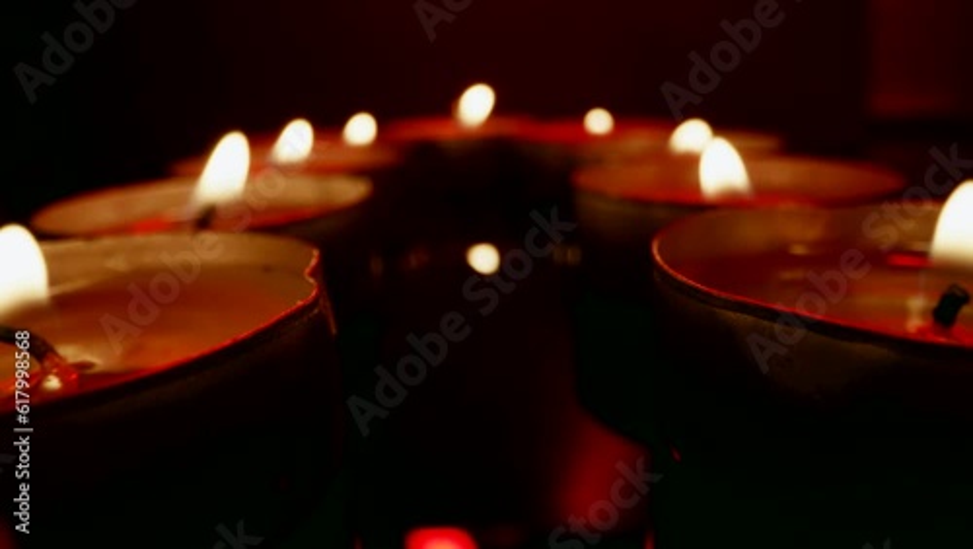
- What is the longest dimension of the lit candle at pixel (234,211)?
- That's around 1.5 inches.
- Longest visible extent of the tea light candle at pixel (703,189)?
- Approximately 1.4 inches.
